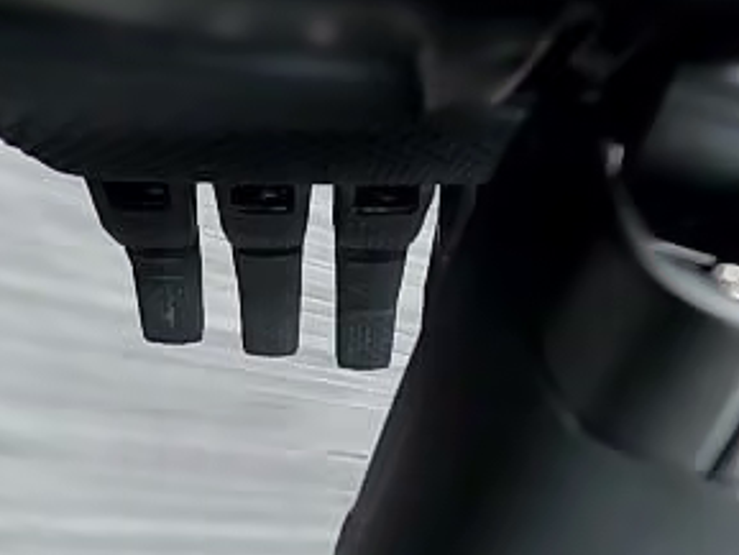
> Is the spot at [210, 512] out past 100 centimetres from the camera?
no
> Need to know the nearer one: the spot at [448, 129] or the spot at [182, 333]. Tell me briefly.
The spot at [448, 129] is nearer.
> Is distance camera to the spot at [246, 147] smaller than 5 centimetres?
no
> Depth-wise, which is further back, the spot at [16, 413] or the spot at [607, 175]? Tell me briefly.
It would be the spot at [16, 413].
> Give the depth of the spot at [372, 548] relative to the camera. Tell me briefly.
About 6.1 centimetres from the camera.
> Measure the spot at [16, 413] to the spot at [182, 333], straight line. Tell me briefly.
Looks like 48.1 centimetres.
